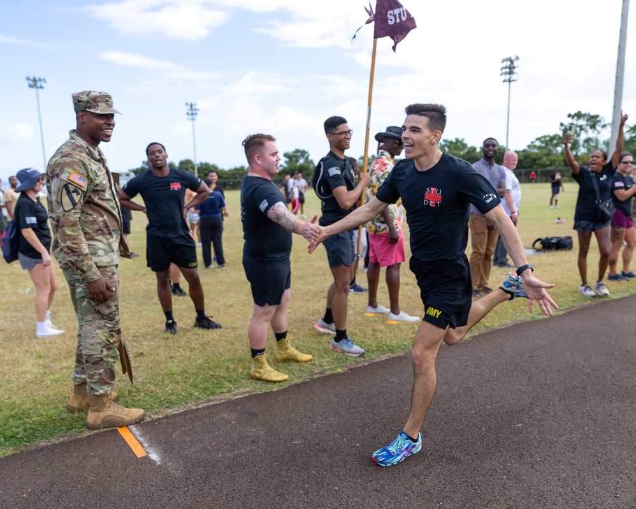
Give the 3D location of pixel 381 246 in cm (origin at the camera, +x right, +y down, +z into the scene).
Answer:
(79, -10, 578)

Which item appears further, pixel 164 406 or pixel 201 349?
pixel 201 349

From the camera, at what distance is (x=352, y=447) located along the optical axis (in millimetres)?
3271

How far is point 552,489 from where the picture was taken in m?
2.74

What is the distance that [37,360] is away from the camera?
195 inches

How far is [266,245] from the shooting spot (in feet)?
13.4

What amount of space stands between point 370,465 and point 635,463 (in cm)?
168

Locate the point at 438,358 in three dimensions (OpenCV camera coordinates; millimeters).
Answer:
(1235, 1064, 4777)

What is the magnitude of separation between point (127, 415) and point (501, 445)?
2801mm

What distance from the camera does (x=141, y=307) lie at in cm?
711

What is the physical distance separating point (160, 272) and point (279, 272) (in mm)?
2165

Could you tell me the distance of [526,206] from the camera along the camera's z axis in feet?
79.0

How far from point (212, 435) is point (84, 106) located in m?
2.59

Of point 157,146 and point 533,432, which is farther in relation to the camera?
point 157,146

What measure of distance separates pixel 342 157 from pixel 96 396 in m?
3.16

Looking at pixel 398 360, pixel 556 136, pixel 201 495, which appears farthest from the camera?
pixel 556 136

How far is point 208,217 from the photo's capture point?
975 centimetres

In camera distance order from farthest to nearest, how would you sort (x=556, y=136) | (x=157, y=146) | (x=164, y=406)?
(x=556, y=136) → (x=157, y=146) → (x=164, y=406)

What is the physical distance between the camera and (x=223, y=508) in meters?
2.68

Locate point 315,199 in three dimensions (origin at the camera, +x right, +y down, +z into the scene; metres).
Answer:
(-0.17, -4.15, 35.00)

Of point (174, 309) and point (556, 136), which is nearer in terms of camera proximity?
point (174, 309)

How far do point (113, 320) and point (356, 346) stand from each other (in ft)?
8.12

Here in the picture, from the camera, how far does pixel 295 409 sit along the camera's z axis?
3.83 metres
